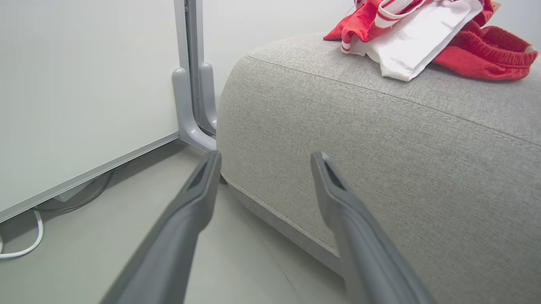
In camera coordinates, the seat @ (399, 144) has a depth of 8.8 in.
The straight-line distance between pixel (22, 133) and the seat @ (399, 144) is 21.0 in.
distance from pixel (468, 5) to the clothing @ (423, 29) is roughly 1.8 in
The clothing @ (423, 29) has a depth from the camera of 9.1 in.
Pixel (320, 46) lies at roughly 12.5 in from the camera.
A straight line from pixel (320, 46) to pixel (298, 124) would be 4.8 in long.
